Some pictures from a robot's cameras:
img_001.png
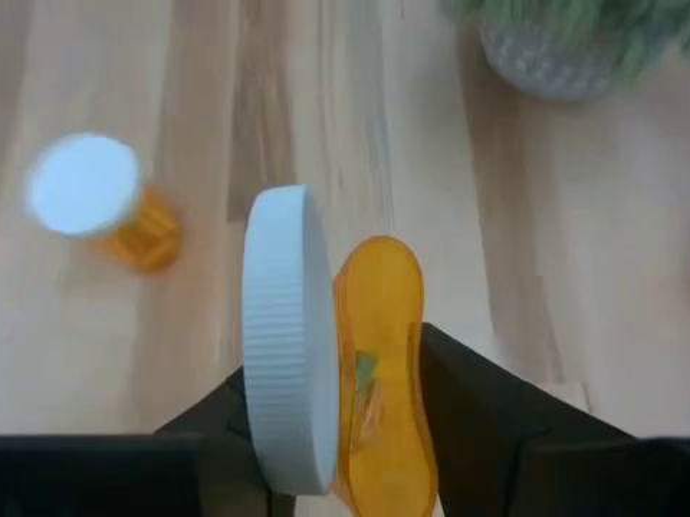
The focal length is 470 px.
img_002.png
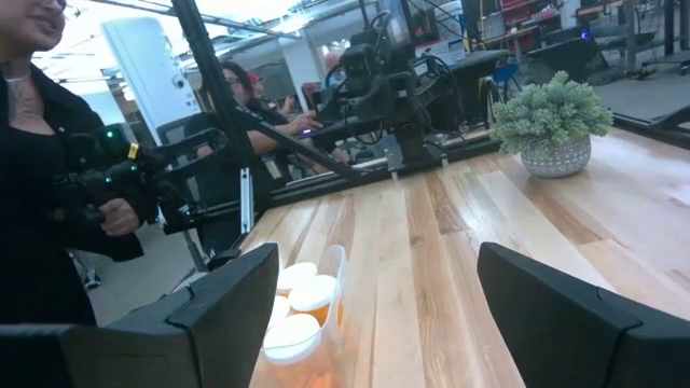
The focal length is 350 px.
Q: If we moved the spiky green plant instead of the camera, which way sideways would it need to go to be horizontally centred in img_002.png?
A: Left.
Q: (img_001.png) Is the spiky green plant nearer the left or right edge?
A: Right.
